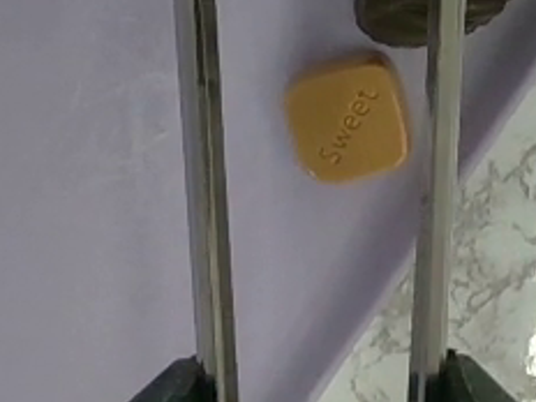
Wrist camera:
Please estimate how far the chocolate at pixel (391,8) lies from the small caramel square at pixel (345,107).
About 24 millimeters
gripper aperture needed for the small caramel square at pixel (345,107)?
About 25 millimeters
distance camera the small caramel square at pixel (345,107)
About 198 millimeters
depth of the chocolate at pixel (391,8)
About 186 millimeters
